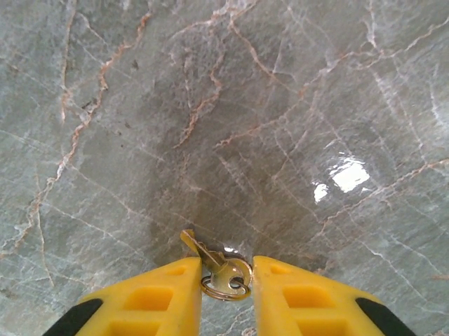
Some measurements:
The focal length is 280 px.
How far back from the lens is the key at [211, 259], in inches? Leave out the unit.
3.5
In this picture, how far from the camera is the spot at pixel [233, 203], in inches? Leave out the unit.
3.4
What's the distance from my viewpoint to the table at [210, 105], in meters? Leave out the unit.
0.076
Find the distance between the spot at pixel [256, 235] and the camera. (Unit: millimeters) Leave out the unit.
89
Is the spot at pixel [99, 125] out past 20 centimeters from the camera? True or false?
false
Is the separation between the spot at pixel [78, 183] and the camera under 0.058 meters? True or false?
false
